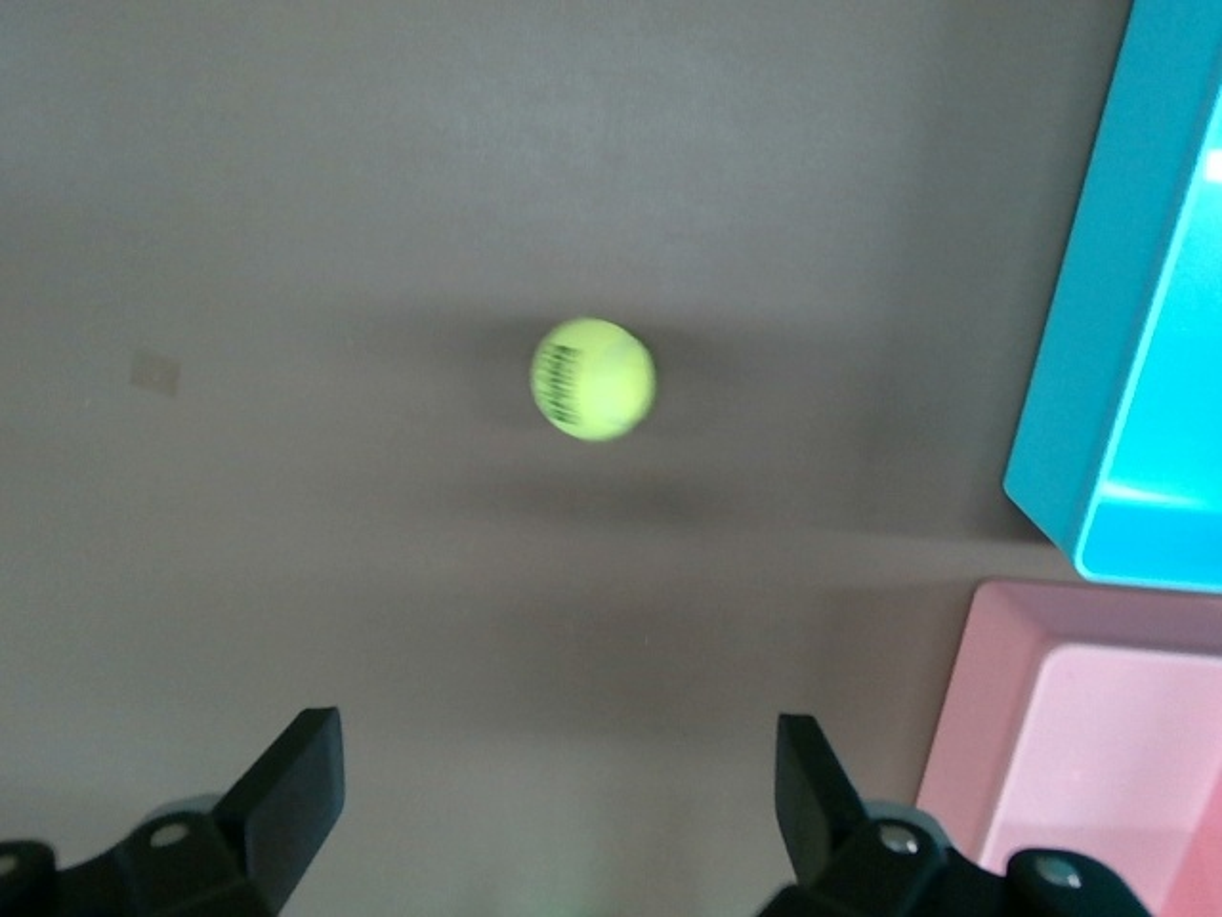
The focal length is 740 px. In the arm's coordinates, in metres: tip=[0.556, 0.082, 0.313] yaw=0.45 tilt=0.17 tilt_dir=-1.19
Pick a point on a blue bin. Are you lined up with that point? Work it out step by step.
Blue bin: pixel (1152, 201)
Where the gripper would land: (598, 414)
Gap right in the image: about 0.275 m
Gap up in the image: about 0.121 m
Image right, in the arm's axes = (cos(yaw), sin(yaw)) = (cos(0.45), sin(0.45)) = (0.900, 0.435)
Image up, in the arm's axes = (-sin(yaw), cos(yaw)) = (-0.435, 0.900)
Move = gap right * image right + gap up * image up = 0.275 * (0.900, 0.435) + 0.121 * (-0.435, 0.900) = (0.195, 0.229) m
New position = tip + move = (0.556, 0.082) + (0.195, 0.229) = (0.751, 0.311) m
Distance to move = sqrt(0.195^2 + 0.229^2) = 0.301 m
Lined up (within 0.02 m)? 0.301 >= 0.02, so no
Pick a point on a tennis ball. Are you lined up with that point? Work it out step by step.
Tennis ball: pixel (592, 371)
Where the gripper would land: (598, 414)
Gap right in the image: about -0.001 m
Gap up in the image: about 0.039 m
Image right, in the arm's axes = (cos(yaw), sin(yaw)) = (cos(0.45), sin(0.45)) = (0.900, 0.435)
Image up, in the arm's axes = (-sin(yaw), cos(yaw)) = (-0.435, 0.900)
Move = gap right * image right + gap up * image up = -0.001 * (0.900, 0.435) + 0.039 * (-0.435, 0.900) = (-0.018, 0.035) m
New position = tip + move = (0.556, 0.082) + (-0.018, 0.035) = (0.538, 0.117) m
Distance to move = sqrt((-0.018)^2 + 0.035^2) = 0.039 m
Lined up (within 0.02 m)? 0.039 >= 0.02, so no
